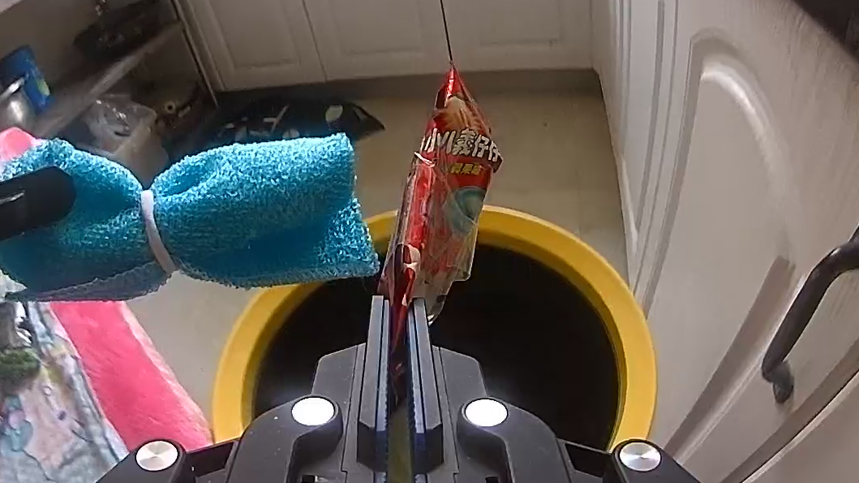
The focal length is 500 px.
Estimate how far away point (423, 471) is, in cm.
7.0
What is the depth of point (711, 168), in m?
0.349
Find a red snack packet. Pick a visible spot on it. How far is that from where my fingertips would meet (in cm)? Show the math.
Where the fingertips would meet: pixel (399, 327), depth ≈ 12.9 cm
Red snack packet: pixel (430, 256), depth ≈ 12.8 cm
Ahead = object depth − fingertip depth = 12.8 − 12.9 = -0.1 cm
Right of the fingertips ≈ 0.8 cm
Down from the fingertips ≈ -1.9 cm
Straight-line distance = √(ahead² + right² + down²) = √((-0.1)² + 0.8² + (-1.9)²) = 2.1 cm
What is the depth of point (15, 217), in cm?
12.5
